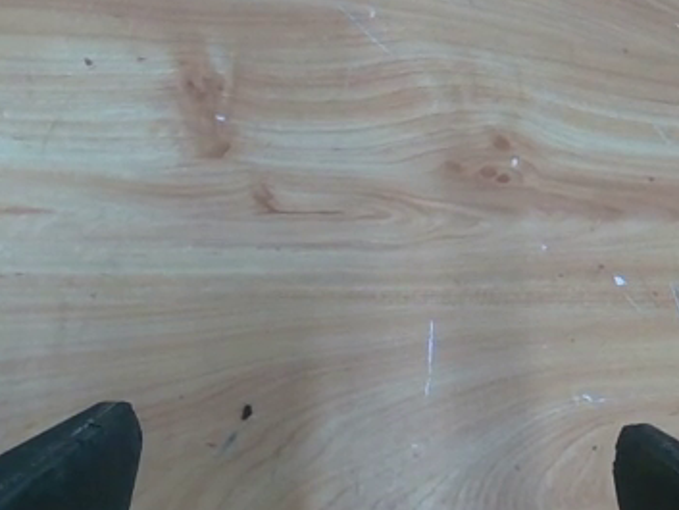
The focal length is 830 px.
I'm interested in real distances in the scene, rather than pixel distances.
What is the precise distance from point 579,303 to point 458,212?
49mm

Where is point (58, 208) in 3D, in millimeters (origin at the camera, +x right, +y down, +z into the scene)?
(-74, -12, 226)

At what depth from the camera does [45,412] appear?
0.214 metres

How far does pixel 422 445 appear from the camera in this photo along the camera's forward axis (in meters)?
0.237

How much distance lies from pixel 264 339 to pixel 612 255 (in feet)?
0.384

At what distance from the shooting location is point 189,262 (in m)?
0.232

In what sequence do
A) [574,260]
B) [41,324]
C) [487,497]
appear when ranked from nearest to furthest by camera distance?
[41,324], [487,497], [574,260]

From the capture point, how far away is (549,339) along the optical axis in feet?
0.835

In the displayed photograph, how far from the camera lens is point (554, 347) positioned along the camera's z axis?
255 mm

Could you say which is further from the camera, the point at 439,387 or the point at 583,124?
the point at 583,124

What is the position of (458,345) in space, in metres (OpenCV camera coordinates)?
(0.036, 0.027, 0.247)

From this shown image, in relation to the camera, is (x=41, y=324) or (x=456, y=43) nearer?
(x=41, y=324)

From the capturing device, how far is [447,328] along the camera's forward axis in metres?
0.247

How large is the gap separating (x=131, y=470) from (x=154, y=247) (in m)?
0.093

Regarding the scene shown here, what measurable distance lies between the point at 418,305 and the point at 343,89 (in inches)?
2.69

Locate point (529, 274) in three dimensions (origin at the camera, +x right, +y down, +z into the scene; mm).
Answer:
(60, 6, 258)

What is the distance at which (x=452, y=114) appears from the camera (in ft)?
0.860

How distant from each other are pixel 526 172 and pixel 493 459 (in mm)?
91

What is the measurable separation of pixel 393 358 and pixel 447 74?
0.301 ft

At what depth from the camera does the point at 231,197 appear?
9.41 inches

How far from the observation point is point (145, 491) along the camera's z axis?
21.6cm

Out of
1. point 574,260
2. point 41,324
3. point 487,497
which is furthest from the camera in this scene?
point 574,260

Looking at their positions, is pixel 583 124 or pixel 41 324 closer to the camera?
pixel 41 324
